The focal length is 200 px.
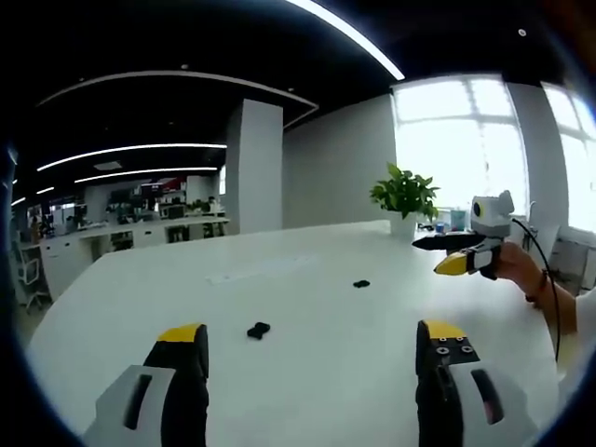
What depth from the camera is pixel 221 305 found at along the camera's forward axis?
28.0 cm

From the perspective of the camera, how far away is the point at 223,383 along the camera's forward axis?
0.435ft

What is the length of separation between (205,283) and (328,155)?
3.042 metres

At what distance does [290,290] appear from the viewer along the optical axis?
349mm

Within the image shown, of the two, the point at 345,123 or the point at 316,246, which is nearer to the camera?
the point at 316,246

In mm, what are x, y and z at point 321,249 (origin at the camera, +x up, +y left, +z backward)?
(-54, -51, -653)

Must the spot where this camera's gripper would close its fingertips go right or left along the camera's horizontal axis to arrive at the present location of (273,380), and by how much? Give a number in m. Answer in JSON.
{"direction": "left", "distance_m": 0.029}

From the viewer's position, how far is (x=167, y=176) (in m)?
4.519

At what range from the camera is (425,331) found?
83 mm

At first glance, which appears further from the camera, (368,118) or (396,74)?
(368,118)

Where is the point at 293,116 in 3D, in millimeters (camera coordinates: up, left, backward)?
(2223, 241, -3298)

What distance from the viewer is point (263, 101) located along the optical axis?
2709 millimetres

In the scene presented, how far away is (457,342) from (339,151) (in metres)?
3.096

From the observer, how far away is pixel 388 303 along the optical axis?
288 mm

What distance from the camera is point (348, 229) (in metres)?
1.067

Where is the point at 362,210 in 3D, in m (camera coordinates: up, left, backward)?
(0.303, -0.780, -2.638)

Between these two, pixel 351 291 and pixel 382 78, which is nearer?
pixel 351 291

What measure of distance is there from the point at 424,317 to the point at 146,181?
6.393m

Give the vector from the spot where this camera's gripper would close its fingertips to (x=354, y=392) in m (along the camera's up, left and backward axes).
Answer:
(-0.090, -0.045, -0.003)

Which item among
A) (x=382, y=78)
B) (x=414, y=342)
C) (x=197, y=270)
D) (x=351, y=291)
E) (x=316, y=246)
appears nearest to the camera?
(x=414, y=342)

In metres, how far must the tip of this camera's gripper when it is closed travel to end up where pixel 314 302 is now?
0.191

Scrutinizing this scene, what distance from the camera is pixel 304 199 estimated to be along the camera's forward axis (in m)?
3.528

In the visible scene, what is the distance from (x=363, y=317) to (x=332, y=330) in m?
0.053

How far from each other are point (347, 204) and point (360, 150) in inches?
32.26

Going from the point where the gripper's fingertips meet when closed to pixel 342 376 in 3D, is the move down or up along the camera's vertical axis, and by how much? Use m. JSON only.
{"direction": "down", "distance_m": 0.087}

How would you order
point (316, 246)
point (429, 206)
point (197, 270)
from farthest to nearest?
point (429, 206) → point (316, 246) → point (197, 270)

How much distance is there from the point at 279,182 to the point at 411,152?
1966 millimetres
